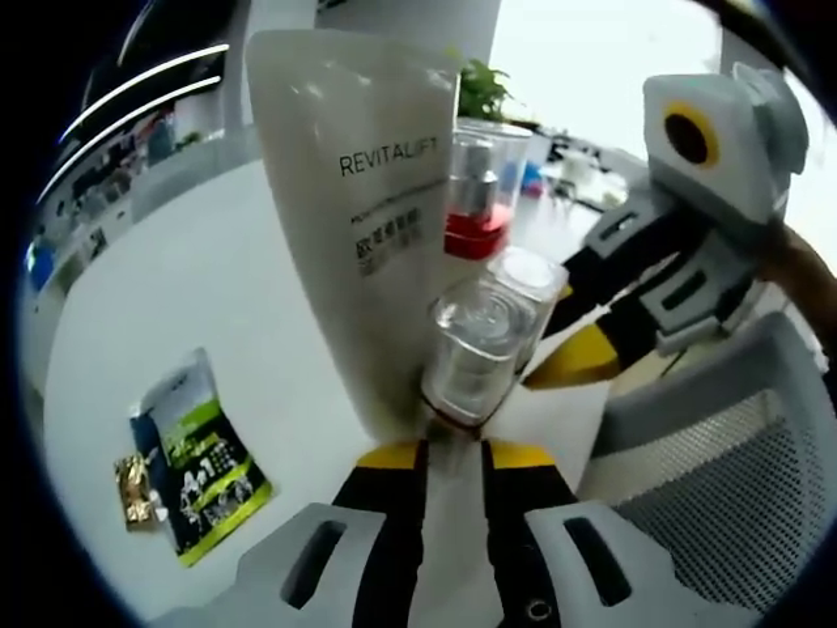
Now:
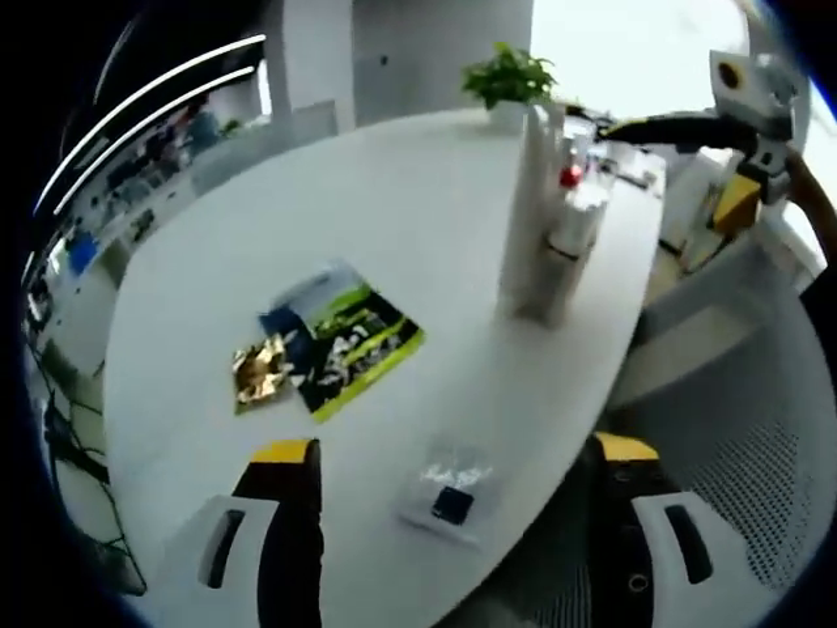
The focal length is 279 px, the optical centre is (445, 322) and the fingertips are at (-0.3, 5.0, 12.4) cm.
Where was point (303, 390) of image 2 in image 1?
[172, 523]
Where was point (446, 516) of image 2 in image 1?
out of view
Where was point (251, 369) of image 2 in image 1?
[127, 488]
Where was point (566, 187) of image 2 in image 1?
[458, 272]
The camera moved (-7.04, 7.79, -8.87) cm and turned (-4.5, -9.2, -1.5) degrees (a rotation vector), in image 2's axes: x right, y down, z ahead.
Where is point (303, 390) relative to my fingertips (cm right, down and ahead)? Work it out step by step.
Same point in image 1: (172, 523)
Lens distortion: too large to triangulate
Depth ≈ 20.2 cm
Right of the camera ≈ -11.6 cm
Down from the camera ≈ 5.5 cm
From the fingertips = (right, down, depth) − fingertips = (-11.6, 5.5, 20.2) − (-0.3, 5.0, 12.4) = (-11.3, 0.5, 7.8) cm
Between the fingers? no
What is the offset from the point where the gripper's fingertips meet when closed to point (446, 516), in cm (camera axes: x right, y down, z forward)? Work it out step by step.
Same point in image 1: out of view, so can't triangulate
Depth ≈ 14.5 cm
Right of the camera ≈ 0.1 cm
Down from the camera ≈ 12.2 cm
From the fingertips = (right, down, depth) − fingertips = (0.1, 12.2, 14.5) − (-0.3, 5.0, 12.4) = (0.4, 7.2, 2.1) cm
Between the fingers? no
